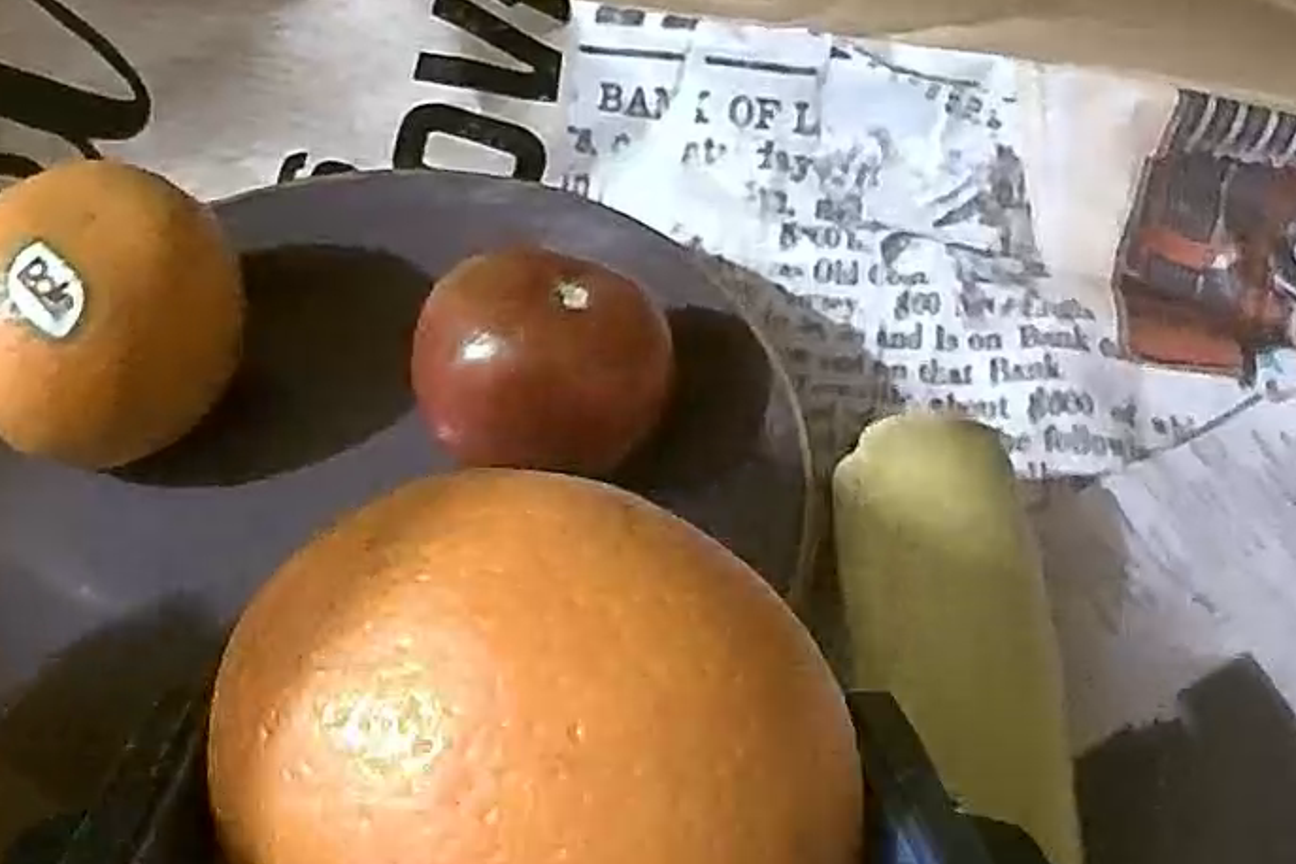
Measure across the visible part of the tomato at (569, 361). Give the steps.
Actual size ≈ 4.9 cm
Endpoints: (411, 347), (673, 371)
Size in the image = √((673 - 411)² + (371 - 347)²) = 263 px
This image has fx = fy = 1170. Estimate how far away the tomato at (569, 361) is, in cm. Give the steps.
Distance from the camera = focal length · actual size / size in the image = 1170 · 4.9 / 263 = 21.8 cm
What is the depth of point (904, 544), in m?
0.190
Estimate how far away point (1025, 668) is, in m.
0.169
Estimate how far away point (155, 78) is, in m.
0.301
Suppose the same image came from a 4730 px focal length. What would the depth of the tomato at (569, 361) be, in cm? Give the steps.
Distance from the camera = focal length · actual size / size in the image = 4730 · 4.9 / 263 = 88.1 cm
